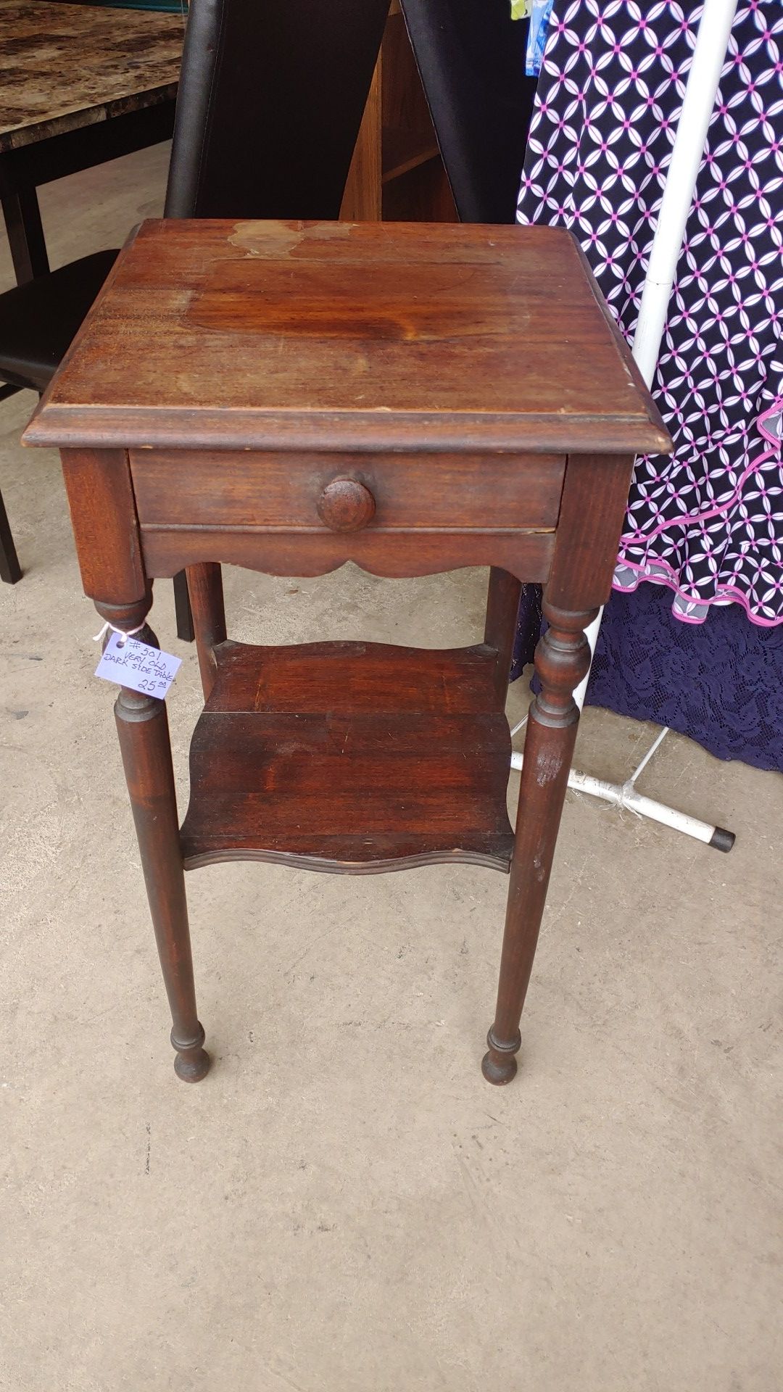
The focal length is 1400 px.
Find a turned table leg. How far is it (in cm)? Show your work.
Pixel: (536, 823)
Opposite edges: (499, 1082), (570, 614)
Apparent span = sqrt((570 - 499)^2 + (1082 - 614)^2) = 473 px
Real span ≈ 39.9 cm
Depth = focal length * real span / apparent span = 1400 * 39.9 / 473 = 118.1 cm
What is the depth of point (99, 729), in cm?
184.9
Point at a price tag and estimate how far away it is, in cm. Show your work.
Pixel: (138, 665)
Opposite edges: (104, 655), (175, 677)
Apparent span = sqrt((175 - 104)^2 + (677 - 655)^2) = 74 px
Real span ≈ 5.9 cm
Depth = focal length * real span / apparent span = 1400 * 5.9 / 74 = 111.6 cm
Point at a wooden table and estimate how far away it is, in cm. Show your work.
Pixel: (367, 479)
Opposite edges: (346, 228), (492, 1078)
Apparent span = sqrt((492 - 346)^2 + (1078 - 228)^2) = 862 px
Real span ≈ 67.1 cm
Depth = focal length * real span / apparent span = 1400 * 67.1 / 862 = 109.0 cm
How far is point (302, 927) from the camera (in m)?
1.568
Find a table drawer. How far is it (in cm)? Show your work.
Pixel: (344, 491)
Opposite edges: (135, 487), (557, 496)
Apparent span = sqrt((557 - 135)^2 + (496 - 487)^2) = 422 px
Real span ≈ 31.0 cm
Depth = focal length * real span / apparent span = 1400 * 31.0 / 422 = 102.8 cm
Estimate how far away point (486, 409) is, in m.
0.993
